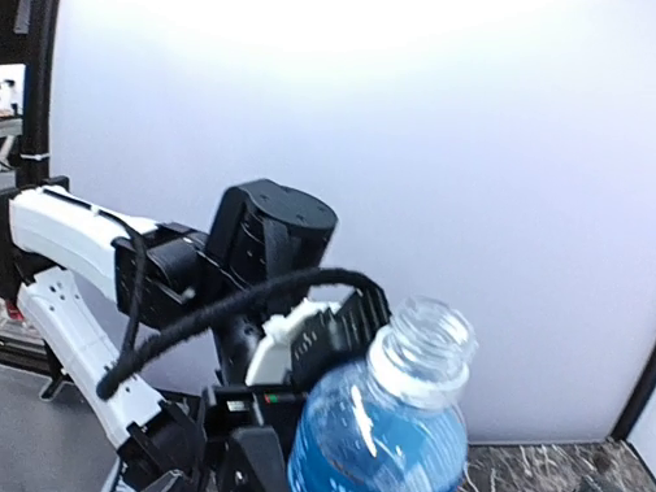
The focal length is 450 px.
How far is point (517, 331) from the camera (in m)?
0.64
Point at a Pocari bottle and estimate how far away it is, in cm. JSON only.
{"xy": [378, 456], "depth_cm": 12.8}
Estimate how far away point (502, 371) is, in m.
0.67
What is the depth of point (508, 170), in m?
0.55
